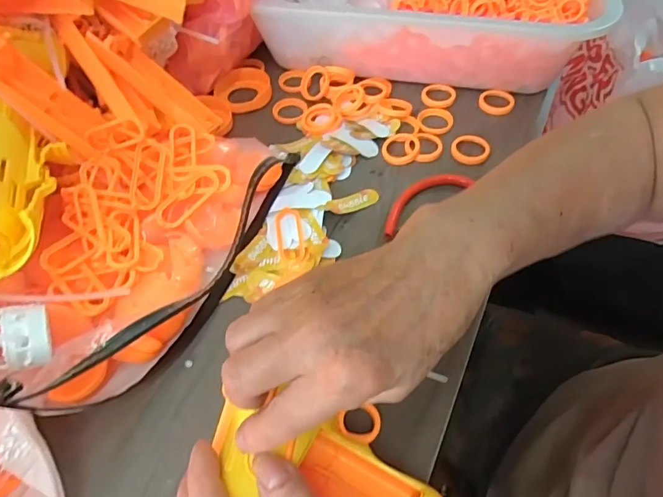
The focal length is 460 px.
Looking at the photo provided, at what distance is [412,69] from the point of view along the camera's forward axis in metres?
0.47

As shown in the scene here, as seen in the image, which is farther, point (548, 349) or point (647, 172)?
point (548, 349)

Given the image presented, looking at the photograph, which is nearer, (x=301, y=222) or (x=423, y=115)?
(x=301, y=222)

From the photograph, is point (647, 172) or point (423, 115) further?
point (423, 115)

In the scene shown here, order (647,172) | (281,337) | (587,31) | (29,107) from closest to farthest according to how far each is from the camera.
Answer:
(281,337) → (647,172) → (29,107) → (587,31)

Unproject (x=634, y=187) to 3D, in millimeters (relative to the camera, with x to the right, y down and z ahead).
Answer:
(175, -35, 255)

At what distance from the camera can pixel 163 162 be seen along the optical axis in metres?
0.35

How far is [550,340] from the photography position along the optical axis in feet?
1.43

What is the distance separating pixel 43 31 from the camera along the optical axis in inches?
14.05

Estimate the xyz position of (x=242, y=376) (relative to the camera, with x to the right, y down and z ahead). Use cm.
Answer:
(-3.6, 5.3, 19.2)

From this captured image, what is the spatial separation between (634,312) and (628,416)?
38.7 centimetres

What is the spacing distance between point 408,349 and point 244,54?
432 mm

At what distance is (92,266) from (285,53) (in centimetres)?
30.3

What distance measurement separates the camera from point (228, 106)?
47.7 cm

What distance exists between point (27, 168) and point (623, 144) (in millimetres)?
381

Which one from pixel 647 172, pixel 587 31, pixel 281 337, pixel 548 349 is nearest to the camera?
pixel 281 337

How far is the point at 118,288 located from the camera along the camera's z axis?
0.31 meters

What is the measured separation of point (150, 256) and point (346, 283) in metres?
0.18

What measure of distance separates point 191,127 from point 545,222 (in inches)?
11.00

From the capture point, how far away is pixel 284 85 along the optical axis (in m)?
0.50

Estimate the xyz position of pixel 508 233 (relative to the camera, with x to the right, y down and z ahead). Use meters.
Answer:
(0.085, -0.007, 0.216)

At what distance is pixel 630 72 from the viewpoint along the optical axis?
0.47m

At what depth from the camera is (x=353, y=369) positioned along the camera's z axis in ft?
0.58
